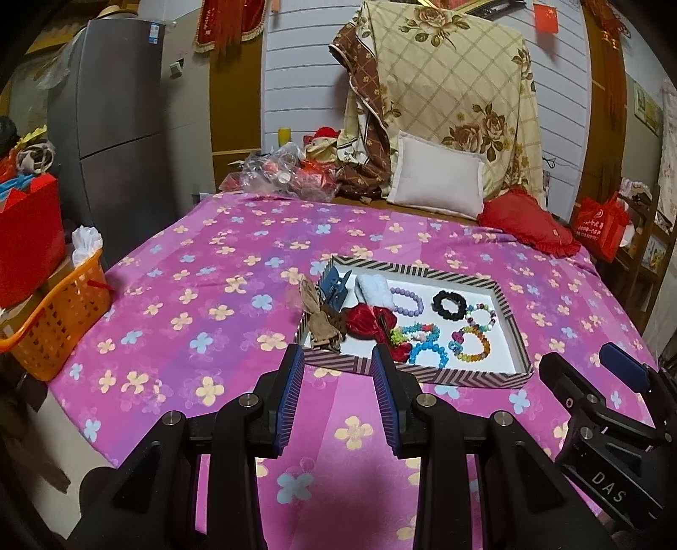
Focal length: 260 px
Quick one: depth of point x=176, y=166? About 1370 mm from the camera.
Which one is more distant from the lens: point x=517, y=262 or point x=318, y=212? Point x=318, y=212 lies farther out.
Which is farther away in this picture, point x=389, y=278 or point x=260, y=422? I'd go with point x=389, y=278.
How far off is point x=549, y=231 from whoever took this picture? Estimated at 673 mm.
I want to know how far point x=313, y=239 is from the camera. The camera is 629 mm from point x=313, y=239.
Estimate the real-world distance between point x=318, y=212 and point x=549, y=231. approx 800 mm
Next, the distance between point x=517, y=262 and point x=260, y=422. The distance is about 746 mm.
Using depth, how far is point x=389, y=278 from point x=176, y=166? Roughly 1677 mm.
